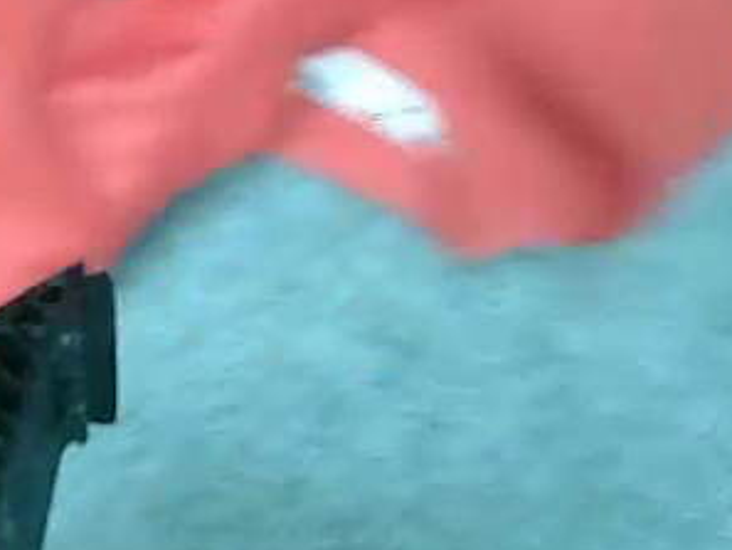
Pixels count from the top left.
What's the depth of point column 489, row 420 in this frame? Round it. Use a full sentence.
The photo places point column 489, row 420 at a depth of 0.28 m.
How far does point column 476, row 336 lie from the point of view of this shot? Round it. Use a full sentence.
Point column 476, row 336 lies at roughly 0.27 m from the camera.
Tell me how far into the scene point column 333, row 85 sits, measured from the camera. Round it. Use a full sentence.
In this image, the depth of point column 333, row 85 is roughly 0.23 m.
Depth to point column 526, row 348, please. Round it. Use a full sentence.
Seen from the camera, point column 526, row 348 lies at a depth of 0.27 m.
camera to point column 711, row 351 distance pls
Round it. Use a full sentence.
Point column 711, row 351 has a depth from the camera of 0.28 m.
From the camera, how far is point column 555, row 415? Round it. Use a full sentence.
The estimated depth of point column 555, row 415 from the camera is 0.29 m.
